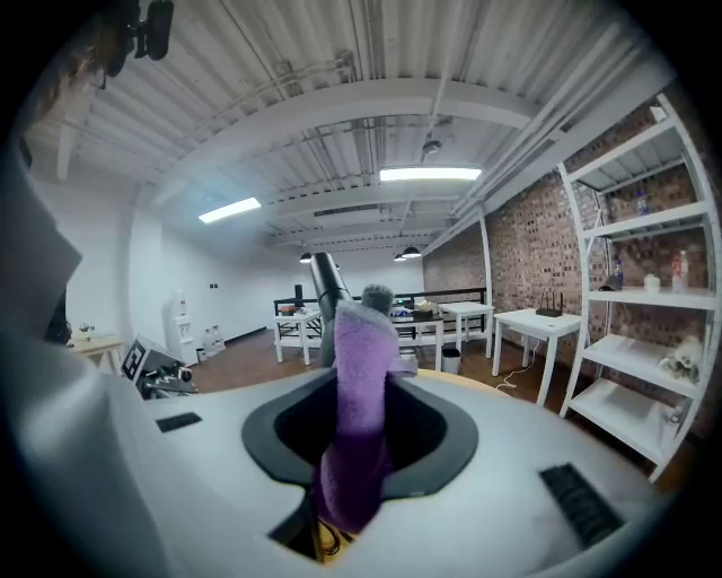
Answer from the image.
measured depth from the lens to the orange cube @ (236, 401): not visible
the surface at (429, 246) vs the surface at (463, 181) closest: the surface at (463, 181)
